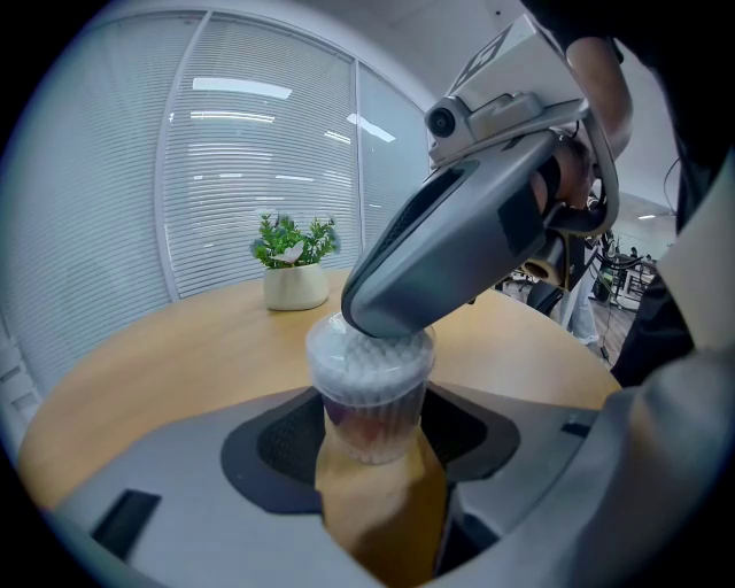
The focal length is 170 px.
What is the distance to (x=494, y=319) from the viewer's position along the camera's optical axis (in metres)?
0.228

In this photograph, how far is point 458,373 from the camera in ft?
0.453

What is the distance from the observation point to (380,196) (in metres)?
1.189

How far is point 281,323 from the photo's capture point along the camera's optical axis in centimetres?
25.5

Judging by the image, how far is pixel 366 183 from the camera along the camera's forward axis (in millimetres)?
1072

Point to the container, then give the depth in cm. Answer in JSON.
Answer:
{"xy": [371, 391], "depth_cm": 6.6}

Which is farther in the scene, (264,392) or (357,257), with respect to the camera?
(357,257)

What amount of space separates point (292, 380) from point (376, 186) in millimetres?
1328

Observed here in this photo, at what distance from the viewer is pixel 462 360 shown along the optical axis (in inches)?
6.13

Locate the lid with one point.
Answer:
[326, 343]

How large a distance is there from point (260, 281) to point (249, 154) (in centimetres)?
60.8

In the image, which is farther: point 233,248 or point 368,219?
point 368,219

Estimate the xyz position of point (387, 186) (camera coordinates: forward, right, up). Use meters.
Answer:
(1.217, 0.137, 0.848)

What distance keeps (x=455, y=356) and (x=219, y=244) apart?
2.956 ft

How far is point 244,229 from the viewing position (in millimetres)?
653

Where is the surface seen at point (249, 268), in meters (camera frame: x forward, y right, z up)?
(0.713, -0.568, 0.125)

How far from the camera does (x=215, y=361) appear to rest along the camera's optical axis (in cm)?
15.9

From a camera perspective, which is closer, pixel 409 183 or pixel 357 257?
pixel 357 257

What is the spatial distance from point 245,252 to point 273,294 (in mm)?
584
